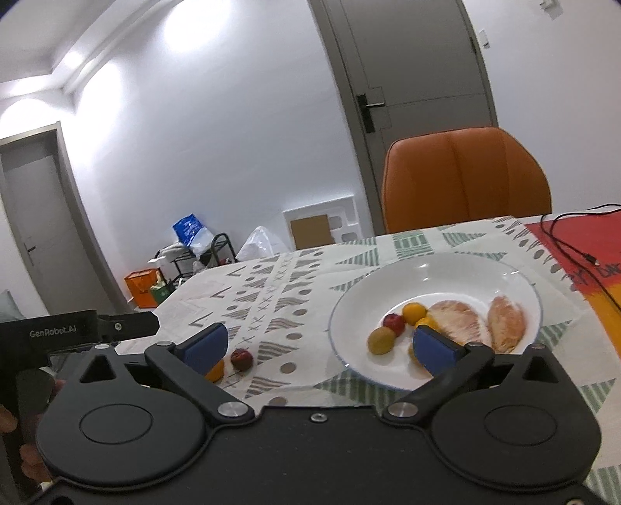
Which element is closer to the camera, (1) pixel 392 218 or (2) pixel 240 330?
(2) pixel 240 330

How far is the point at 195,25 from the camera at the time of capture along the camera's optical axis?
1.372 meters

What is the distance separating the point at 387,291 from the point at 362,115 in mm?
1458

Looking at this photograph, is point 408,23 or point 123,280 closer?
point 408,23

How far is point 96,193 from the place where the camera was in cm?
209.1

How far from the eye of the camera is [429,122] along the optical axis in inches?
56.63

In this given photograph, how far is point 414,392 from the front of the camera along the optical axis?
63 mm

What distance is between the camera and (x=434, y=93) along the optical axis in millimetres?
1357

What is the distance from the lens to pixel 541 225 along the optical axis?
0.379 m

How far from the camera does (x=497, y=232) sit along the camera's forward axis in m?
0.417

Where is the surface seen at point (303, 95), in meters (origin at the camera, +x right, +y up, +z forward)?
(-0.093, 0.943, 1.516)

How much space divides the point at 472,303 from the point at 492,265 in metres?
0.049

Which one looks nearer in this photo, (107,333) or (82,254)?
(107,333)

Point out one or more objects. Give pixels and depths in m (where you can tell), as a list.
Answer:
- white plate [349,311]: 0.303 m
- orange chair [466,178]: 0.687 m
- small orange-yellow fruit [414,311]: 0.278 m
- yellow-green round fruit [380,341]: 0.256 m
- black cable [589,258]
- small red fruit [394,323]: 0.275 m

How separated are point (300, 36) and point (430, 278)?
169.1cm

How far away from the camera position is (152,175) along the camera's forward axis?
191.6cm

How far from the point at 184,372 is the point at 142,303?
2794 mm

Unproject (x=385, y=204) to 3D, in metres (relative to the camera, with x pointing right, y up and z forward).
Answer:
(0.156, 0.123, 0.661)
